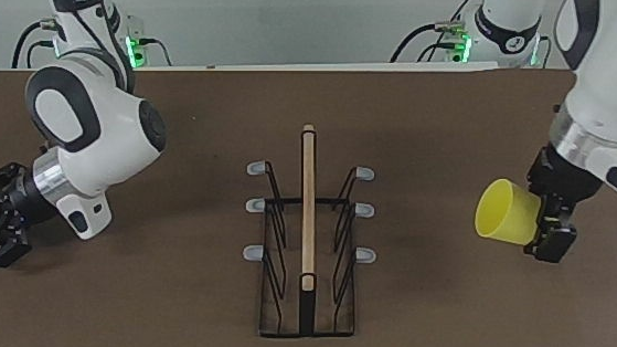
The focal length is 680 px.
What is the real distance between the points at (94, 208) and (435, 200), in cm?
52.1
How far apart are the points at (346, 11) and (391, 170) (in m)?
0.955
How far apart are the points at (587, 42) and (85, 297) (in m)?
0.728
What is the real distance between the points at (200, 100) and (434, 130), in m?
0.415
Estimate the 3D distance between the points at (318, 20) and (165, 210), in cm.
106.9
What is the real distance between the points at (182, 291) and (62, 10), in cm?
42.0
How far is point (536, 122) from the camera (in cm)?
117.7
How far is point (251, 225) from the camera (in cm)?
104.6
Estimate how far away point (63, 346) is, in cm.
92.6
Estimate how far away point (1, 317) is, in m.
0.949
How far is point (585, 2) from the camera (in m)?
0.693
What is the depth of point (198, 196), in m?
1.078
